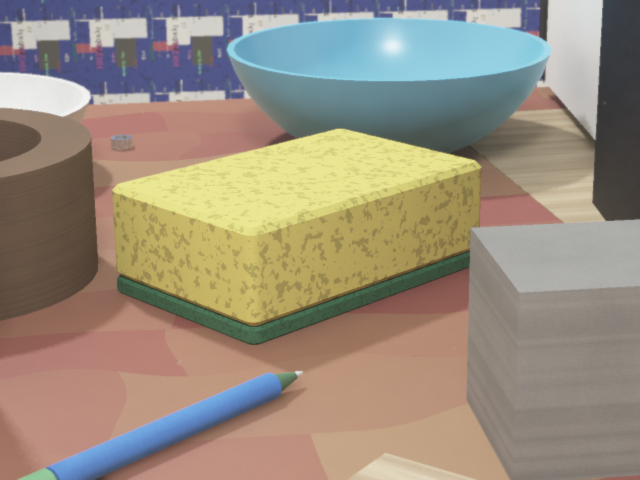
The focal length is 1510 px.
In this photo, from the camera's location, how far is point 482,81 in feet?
2.071

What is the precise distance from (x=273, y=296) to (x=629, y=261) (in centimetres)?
12.6

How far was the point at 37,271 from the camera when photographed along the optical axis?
498 mm

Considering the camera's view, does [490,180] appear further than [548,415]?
Yes

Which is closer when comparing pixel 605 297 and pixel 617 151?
pixel 605 297

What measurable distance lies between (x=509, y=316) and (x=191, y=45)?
3291 mm

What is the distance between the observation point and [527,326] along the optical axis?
36.9 centimetres

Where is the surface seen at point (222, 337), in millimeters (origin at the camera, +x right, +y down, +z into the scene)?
(-31, 31, 478)

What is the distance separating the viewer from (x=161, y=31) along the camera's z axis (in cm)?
359.4

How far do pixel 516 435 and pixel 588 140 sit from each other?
351 mm

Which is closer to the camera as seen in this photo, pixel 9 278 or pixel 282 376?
pixel 282 376

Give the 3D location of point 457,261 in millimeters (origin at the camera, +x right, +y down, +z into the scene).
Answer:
(49, 8, 532)

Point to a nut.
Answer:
[121,142]

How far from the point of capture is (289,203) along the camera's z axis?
48.4 centimetres

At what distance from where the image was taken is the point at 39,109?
0.688 meters

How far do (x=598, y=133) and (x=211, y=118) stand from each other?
228 millimetres

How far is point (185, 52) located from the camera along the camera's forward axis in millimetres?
3616

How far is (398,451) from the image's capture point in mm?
400

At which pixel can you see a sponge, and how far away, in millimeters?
(294,231), 470 millimeters
